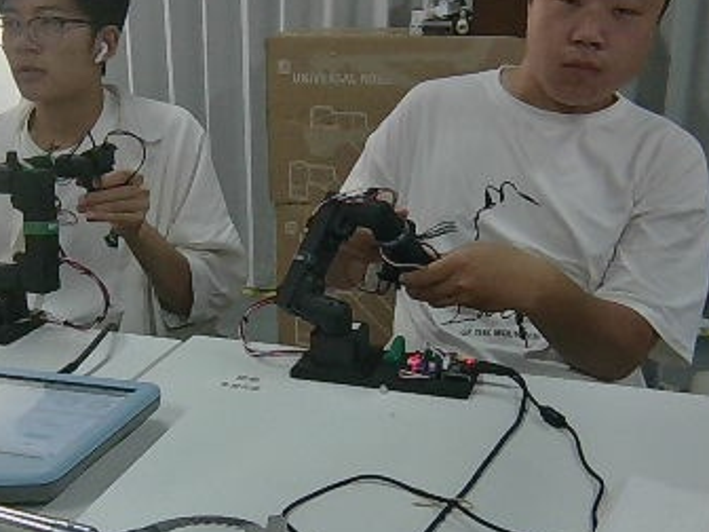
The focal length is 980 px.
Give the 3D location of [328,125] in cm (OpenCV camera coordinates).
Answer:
(-7.8, -40.6, 289.7)

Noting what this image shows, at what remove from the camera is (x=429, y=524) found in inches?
31.32

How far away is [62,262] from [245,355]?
35.1 centimetres

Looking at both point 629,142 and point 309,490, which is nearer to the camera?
point 309,490

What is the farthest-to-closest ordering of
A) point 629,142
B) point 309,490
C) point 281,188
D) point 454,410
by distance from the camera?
point 281,188 → point 629,142 → point 454,410 → point 309,490

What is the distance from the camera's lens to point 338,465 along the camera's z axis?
2.912 ft

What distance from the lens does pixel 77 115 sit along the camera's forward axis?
157.4 cm

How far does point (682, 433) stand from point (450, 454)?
0.755 feet

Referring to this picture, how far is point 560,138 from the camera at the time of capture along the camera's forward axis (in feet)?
4.633

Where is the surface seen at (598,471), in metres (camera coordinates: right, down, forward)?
(0.217, 0.184, 0.878)

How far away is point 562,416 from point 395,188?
24.50 inches

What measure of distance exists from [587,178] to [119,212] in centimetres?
63.9

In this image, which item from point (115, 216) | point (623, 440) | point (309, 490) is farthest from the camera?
point (115, 216)

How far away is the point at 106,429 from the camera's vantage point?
87.7cm

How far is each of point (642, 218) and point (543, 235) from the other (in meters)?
0.133

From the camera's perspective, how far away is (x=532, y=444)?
3.064 feet

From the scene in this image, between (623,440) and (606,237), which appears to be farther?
(606,237)

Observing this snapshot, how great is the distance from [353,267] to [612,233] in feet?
1.271

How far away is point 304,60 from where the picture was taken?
2.860m

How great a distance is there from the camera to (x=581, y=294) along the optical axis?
1.291 meters

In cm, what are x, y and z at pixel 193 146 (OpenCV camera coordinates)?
(-26.0, -19.2, 158.8)

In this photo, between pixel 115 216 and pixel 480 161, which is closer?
pixel 115 216

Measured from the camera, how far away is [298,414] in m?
0.989
